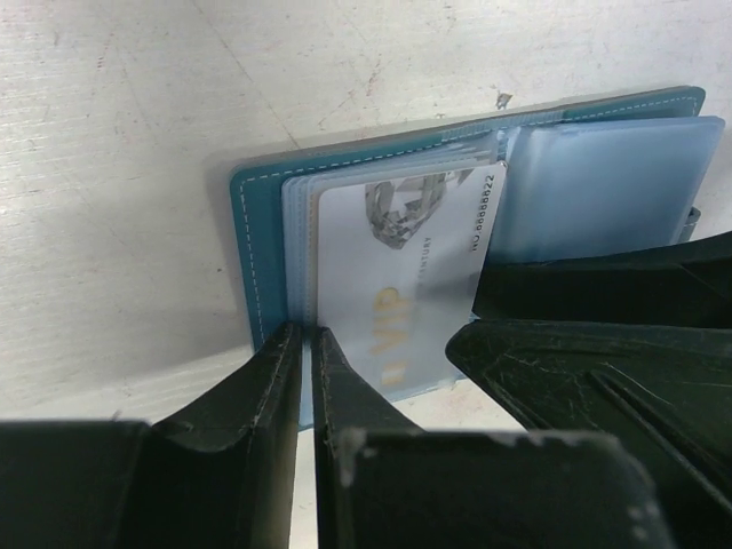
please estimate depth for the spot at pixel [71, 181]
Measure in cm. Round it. 11 centimetres.
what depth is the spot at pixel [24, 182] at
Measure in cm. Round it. Close to 10 centimetres.
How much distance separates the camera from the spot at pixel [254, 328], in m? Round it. 0.15 metres.
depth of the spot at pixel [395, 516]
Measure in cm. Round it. About 3 centimetres.
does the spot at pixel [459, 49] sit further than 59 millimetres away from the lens yes
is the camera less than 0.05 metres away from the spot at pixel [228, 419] no
